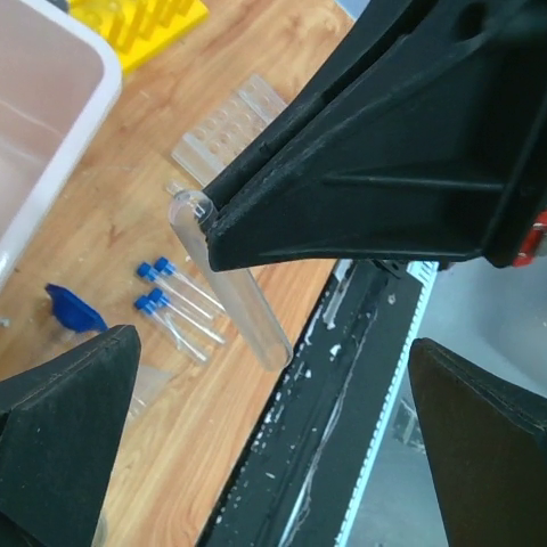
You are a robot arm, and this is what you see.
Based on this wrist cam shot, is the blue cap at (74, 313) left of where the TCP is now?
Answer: yes
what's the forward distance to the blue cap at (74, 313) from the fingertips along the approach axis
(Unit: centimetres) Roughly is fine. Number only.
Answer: 13
